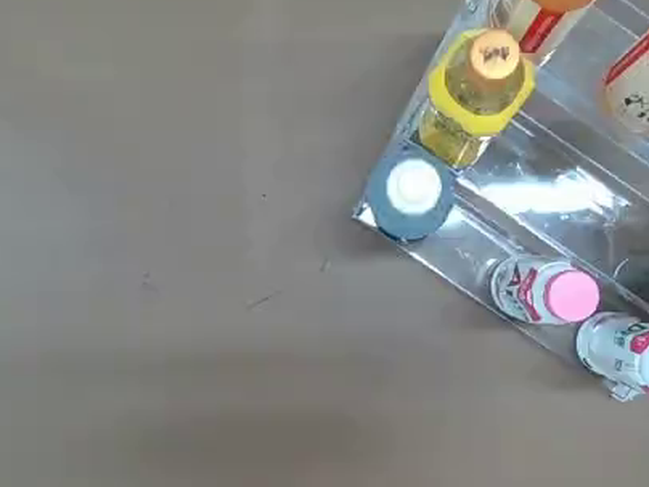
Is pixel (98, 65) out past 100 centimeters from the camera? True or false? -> False.
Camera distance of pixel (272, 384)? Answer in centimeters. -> 67.9 centimeters.
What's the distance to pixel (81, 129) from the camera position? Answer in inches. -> 27.9 inches.
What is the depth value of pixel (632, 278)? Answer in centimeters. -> 57.8 centimeters.
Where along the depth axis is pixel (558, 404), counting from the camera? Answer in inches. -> 25.4 inches.
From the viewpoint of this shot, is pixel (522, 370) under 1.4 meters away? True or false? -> True.
